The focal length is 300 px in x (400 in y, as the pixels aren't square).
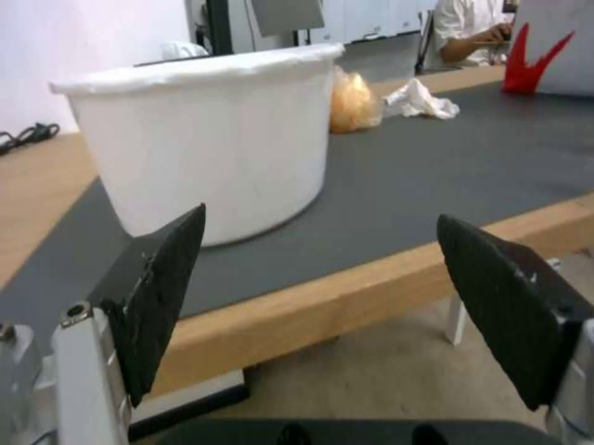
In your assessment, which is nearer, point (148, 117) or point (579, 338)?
point (579, 338)

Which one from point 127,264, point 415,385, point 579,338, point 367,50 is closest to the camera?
point 579,338

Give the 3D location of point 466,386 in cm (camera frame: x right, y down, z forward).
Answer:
(58.9, 42.4, 102.7)

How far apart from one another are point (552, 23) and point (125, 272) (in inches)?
23.99

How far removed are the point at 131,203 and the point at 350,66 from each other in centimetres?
302.5

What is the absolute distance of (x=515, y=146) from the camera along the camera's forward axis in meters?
0.328

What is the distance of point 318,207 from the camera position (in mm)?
260

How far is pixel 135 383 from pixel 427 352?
4.034 feet

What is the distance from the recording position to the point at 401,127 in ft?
1.403

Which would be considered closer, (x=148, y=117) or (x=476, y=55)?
(x=148, y=117)

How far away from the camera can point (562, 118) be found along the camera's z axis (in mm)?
391

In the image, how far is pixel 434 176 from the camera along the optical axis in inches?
11.27

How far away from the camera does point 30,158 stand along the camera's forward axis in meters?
0.515

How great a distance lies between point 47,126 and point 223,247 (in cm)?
66.4

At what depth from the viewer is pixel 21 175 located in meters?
0.438

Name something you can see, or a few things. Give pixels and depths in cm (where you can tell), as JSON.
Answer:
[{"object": "white bowl", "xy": [203, 141], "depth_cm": 18.4}, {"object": "clear-wrapped yellowish ball", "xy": [352, 102]}, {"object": "crumpled white wrapper", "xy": [421, 100], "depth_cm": 46.8}]

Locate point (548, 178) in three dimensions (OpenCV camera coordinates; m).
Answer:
(0.222, -0.029, 0.262)

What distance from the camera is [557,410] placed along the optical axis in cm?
7.2
